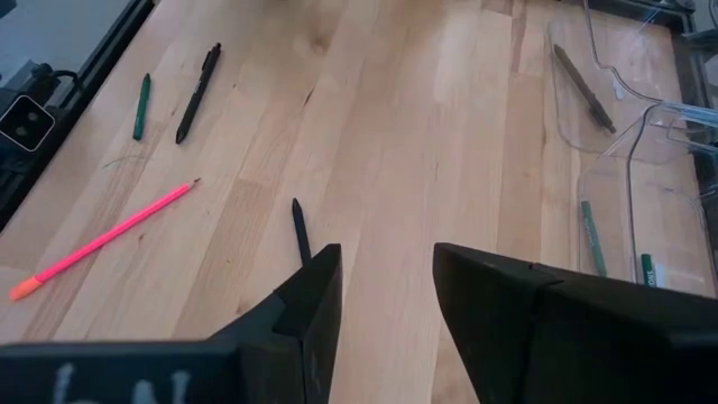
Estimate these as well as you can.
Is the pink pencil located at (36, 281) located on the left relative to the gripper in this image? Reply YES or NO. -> YES.
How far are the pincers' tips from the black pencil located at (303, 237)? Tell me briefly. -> About 26.0 centimetres from the black pencil located at (303, 237).
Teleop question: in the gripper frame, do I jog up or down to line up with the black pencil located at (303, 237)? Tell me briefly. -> Move down.
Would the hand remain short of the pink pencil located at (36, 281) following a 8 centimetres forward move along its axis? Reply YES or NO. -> YES.
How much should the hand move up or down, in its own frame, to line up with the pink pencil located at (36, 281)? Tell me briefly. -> Offset is 12.5 centimetres down.
